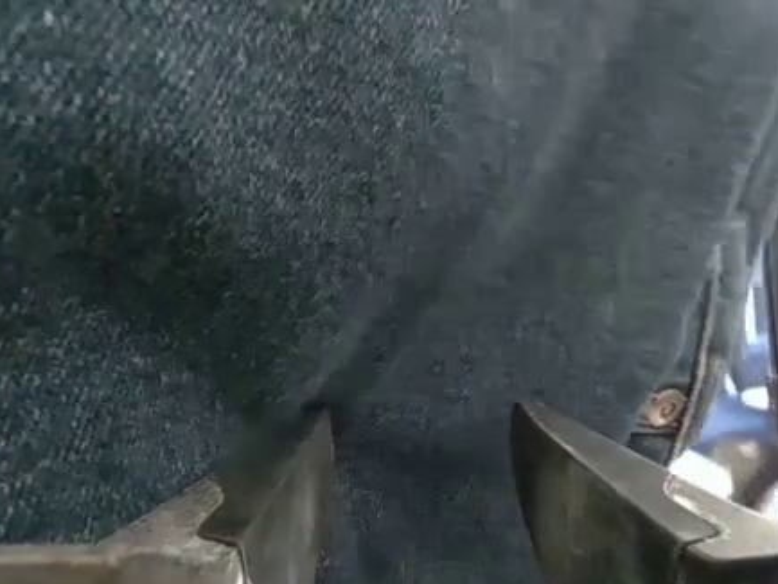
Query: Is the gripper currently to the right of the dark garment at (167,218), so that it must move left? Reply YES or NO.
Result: YES
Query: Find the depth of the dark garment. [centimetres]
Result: around 8.2 cm
